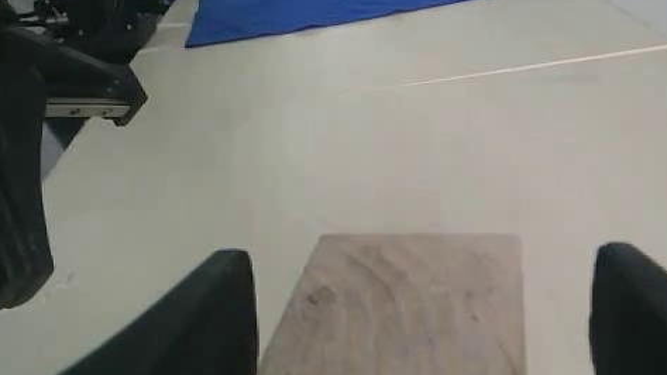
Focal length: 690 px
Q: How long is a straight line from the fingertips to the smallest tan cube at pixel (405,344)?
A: 0.7in.
